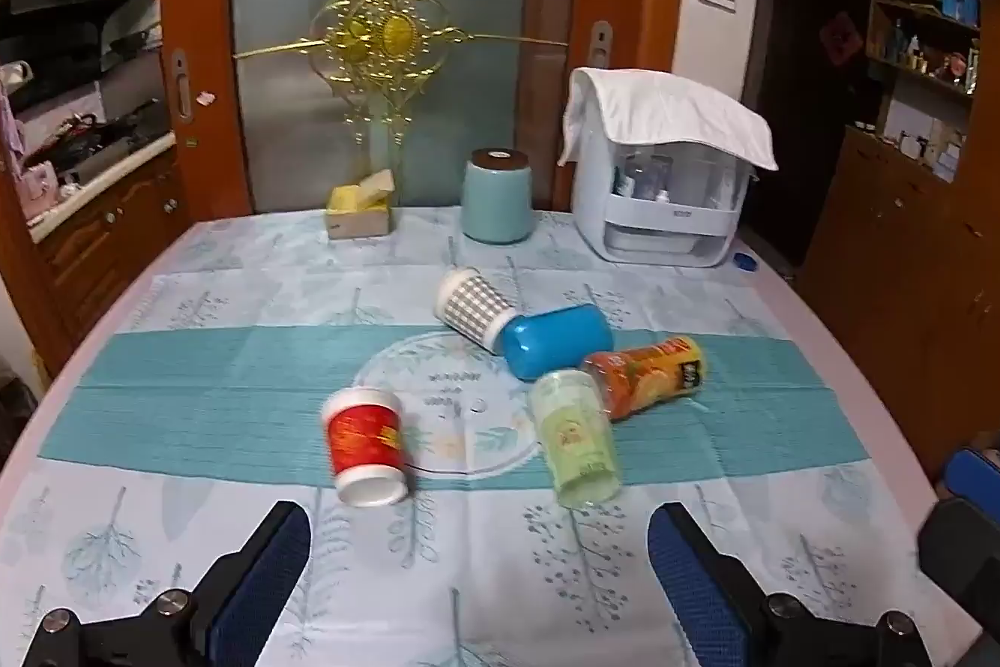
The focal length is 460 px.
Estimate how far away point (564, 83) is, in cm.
69.7
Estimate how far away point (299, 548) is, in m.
0.104
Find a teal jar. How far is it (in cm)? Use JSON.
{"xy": [498, 214], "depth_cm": 66.6}
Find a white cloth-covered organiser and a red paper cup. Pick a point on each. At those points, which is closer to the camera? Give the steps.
White cloth-covered organiser: at (711, 136), depth ≈ 50.5 cm
Red paper cup: at (361, 418), depth ≈ 34.4 cm
Depths: 34.4 < 50.5
Closer to the camera: red paper cup
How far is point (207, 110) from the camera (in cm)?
64.1
